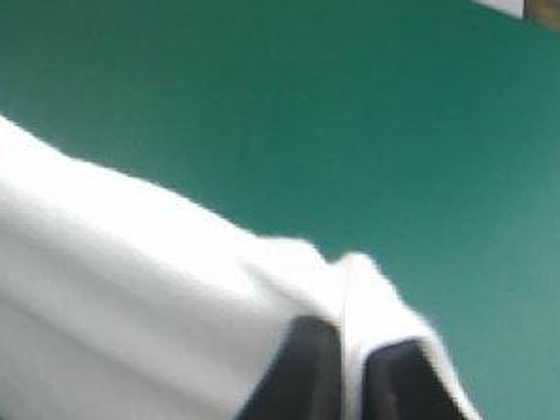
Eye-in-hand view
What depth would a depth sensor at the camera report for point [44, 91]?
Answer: 27.1 inches
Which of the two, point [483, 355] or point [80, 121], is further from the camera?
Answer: point [80, 121]
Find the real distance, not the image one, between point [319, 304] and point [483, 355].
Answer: 17.9 inches
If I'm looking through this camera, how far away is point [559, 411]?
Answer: 21.3 inches
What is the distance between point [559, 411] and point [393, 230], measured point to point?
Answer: 6.0 inches
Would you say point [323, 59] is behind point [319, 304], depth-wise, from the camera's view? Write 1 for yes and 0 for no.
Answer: 1
